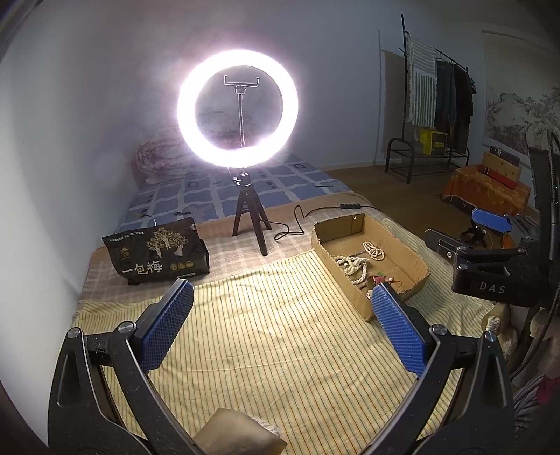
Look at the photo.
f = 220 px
which of the cardboard box @ (354, 298) and the striped yellow cloth @ (280, 350) does the camera see from farther away
the cardboard box

What's the camera depth reading for the spot at pixel (292, 107)?
432 mm

which one closer to camera, the spot at pixel (441, 223) or the spot at pixel (205, 251)?
the spot at pixel (205, 251)

